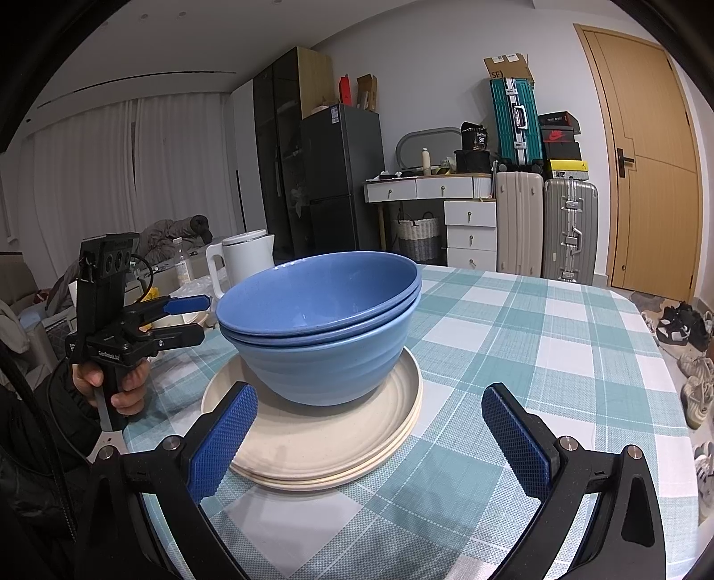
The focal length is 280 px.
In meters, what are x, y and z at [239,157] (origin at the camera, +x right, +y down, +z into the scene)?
(-1.772, -2.054, 3.023)

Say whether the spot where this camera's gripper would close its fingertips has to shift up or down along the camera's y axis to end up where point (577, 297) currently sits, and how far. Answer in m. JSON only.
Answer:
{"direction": "up", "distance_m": 0.058}

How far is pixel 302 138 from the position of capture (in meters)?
2.231

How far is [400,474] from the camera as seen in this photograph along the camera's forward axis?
0.185 m

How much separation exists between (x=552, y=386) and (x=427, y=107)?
2.608 m

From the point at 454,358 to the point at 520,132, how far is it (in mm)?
1757

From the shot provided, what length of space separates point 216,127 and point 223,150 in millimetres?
402

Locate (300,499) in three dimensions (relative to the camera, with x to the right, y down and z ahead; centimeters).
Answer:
(-5.2, 14.5, 16.7)

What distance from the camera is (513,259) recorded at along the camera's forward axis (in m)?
1.627

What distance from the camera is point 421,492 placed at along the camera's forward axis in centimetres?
16.7

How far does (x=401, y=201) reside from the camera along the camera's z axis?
2214mm

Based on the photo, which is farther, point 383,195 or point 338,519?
point 383,195

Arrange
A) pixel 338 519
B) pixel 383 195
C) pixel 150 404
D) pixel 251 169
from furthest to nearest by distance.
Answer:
pixel 251 169, pixel 383 195, pixel 150 404, pixel 338 519

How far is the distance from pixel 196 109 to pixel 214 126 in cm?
44.0

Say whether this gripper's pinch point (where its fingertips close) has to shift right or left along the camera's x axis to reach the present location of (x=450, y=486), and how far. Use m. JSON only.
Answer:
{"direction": "right", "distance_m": 0.059}

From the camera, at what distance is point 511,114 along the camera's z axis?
1268 millimetres

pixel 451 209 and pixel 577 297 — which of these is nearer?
pixel 577 297

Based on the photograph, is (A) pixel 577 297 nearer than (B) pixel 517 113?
Yes

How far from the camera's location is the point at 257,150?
276.3cm

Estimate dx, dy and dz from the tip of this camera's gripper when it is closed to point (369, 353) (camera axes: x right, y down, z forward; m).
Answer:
(-0.001, -0.005, 0.059)

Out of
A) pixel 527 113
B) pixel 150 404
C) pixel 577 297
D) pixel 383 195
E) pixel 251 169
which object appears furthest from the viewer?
pixel 251 169

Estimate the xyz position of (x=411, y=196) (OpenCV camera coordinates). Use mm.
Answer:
(309, -819, 1887)

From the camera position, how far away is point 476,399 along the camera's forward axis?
25.4 cm

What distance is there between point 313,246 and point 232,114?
8.387 feet

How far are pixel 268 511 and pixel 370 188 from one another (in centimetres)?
221.5

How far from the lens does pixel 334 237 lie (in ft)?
8.038

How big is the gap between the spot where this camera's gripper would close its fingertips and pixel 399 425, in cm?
9.6
